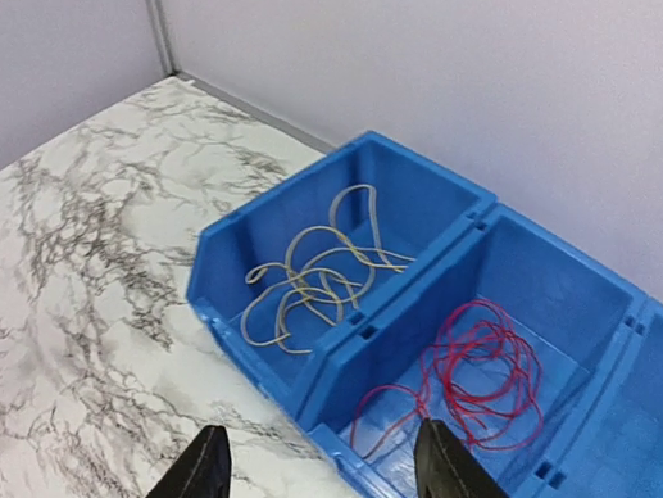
Input: Aligning with the blue plastic three-compartment bin near [634, 452]. Lateral correction? Vertical correction (millimetres)? Digits only. Count right and up as positive.
Output: (273, -217)
Input: How far should the hand move laterally to line up with the marble (millimetres)? Digits only. Use signs: + is right.
Output: -250
Input: How far back from the lens is the marble (millimetres)? Digits only.
Output: 382
Input: What is the remaining forward travel for the fingers to reach the blue plastic three-compartment bin near [634, 452] (millimetres)? Digits only.
Output: 103
